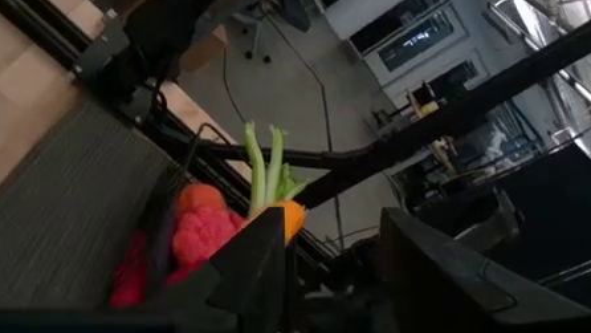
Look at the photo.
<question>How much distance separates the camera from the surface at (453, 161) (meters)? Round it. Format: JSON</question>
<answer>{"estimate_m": 4.99}</answer>
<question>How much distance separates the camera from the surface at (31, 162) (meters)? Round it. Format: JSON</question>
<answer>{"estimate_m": 0.49}</answer>
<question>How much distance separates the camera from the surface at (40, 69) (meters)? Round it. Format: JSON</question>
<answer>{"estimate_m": 0.57}</answer>
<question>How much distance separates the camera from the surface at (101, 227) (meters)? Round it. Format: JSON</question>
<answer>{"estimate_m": 0.53}</answer>
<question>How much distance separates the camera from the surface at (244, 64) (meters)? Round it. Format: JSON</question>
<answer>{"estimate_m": 3.34}</answer>
